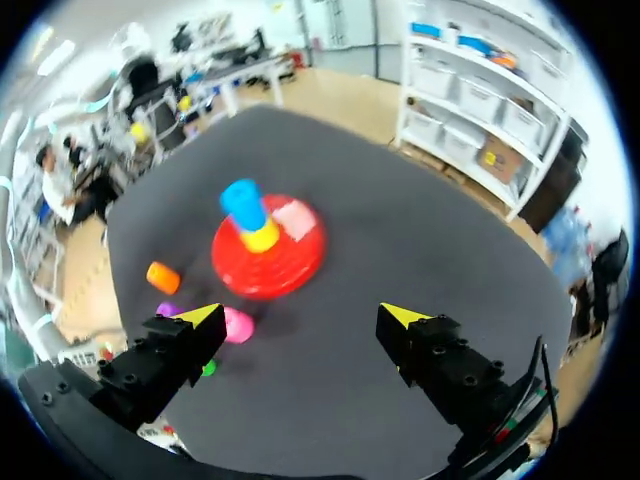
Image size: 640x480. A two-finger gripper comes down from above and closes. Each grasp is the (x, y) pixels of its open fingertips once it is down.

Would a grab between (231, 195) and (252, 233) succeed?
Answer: Yes

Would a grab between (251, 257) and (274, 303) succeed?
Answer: No

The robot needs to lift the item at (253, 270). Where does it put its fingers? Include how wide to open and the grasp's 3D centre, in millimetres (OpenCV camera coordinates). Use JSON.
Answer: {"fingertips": [[215, 226], [275, 188]], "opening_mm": 88, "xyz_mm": [-77, -32, 251]}

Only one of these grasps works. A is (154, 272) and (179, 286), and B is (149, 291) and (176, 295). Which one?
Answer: A

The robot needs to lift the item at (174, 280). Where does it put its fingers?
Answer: [[158, 293], [173, 265]]

